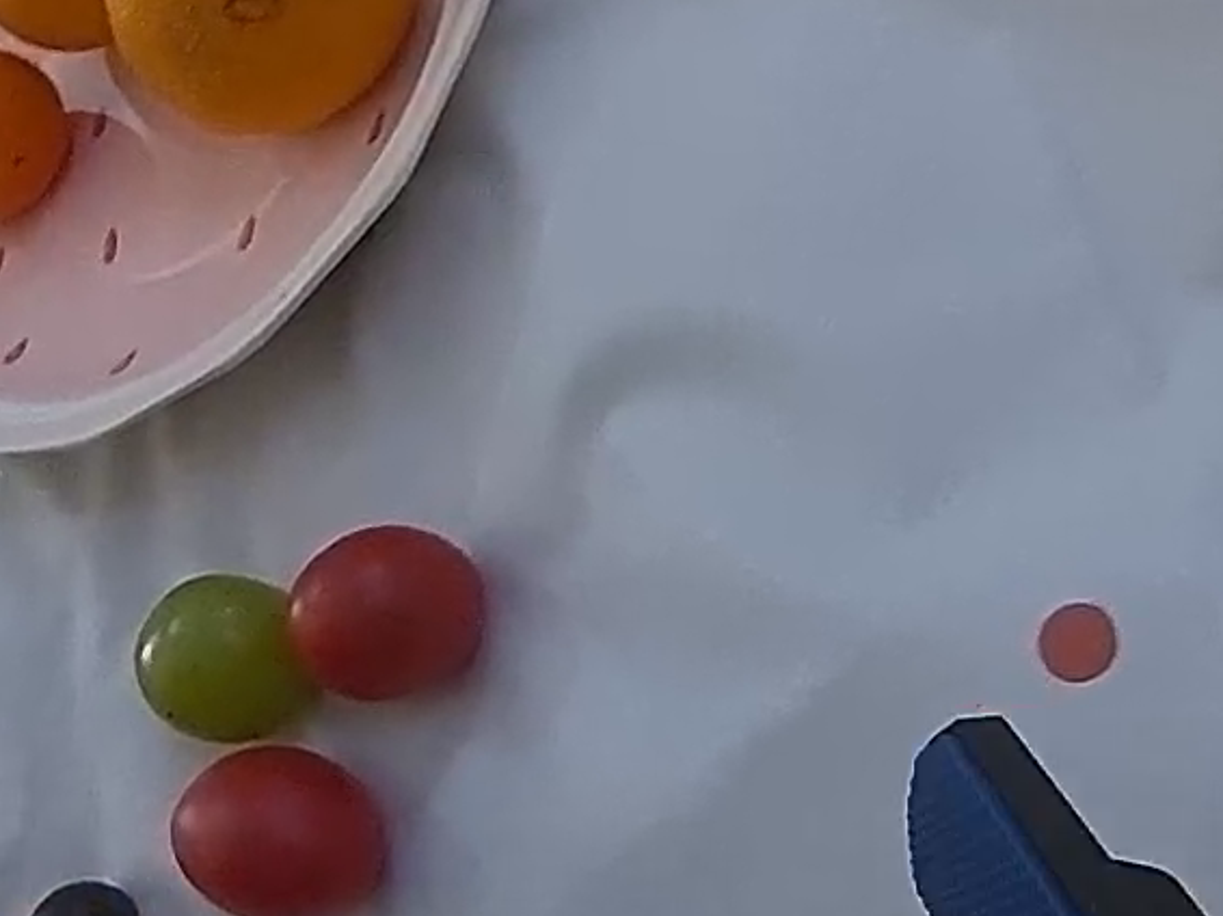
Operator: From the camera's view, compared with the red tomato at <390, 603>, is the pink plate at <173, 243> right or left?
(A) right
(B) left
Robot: B
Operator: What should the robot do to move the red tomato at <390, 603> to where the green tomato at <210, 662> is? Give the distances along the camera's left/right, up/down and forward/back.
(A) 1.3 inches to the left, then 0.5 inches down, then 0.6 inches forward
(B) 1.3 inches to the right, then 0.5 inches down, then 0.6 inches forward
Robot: A
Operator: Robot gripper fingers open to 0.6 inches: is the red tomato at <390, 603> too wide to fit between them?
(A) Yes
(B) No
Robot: A
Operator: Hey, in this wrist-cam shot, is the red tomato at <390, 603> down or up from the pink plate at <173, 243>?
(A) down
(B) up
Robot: A
